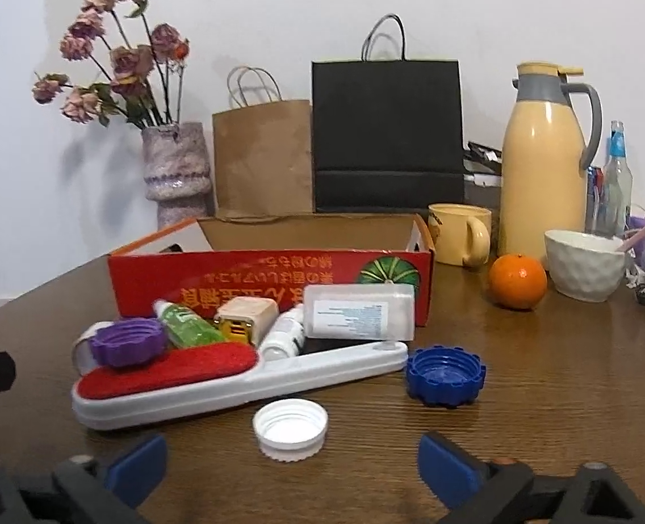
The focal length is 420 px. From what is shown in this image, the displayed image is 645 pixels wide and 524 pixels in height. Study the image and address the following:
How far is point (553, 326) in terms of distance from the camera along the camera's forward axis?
0.374 metres

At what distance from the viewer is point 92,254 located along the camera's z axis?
0.980m

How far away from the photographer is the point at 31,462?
19.7cm

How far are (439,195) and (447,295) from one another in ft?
0.910

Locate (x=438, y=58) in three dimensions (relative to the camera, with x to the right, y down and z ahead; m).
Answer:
(0.226, -0.405, 0.738)

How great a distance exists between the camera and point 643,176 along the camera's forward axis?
70.4 centimetres

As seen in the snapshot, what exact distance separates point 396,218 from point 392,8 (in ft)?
1.554

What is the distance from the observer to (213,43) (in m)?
0.798

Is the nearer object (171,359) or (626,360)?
(171,359)

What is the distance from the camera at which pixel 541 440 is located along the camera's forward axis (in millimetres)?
215

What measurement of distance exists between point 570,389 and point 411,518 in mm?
177

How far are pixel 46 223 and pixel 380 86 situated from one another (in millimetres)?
913

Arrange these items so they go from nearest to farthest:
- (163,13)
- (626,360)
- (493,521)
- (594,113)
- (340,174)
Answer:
1. (493,521)
2. (626,360)
3. (594,113)
4. (340,174)
5. (163,13)

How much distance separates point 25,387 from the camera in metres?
0.286

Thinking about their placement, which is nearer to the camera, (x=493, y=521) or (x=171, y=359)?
(x=493, y=521)

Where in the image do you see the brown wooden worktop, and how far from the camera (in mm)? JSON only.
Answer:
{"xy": [577, 409], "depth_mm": 241}

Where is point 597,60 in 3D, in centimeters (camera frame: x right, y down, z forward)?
(56.5, -44.6, 66.7)

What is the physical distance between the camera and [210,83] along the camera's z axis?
0.821 metres
